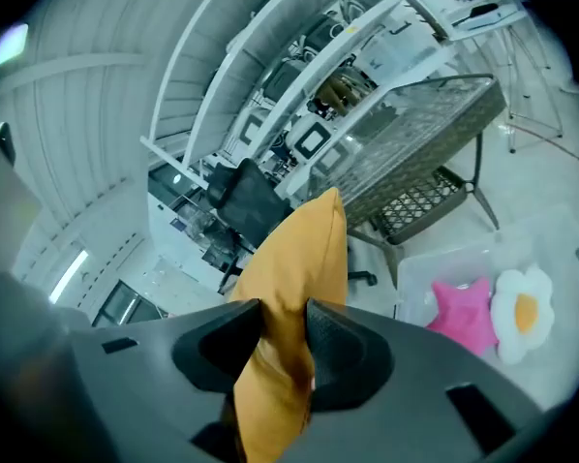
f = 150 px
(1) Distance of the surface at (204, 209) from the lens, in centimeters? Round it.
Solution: 502 cm
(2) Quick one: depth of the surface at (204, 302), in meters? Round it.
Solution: 2.89 m
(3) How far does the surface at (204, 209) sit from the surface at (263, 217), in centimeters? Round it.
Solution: 512 cm
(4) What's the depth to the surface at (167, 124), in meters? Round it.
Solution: 0.86 m
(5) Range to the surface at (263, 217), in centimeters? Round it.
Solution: 95 cm
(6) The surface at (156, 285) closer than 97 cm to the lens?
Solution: no
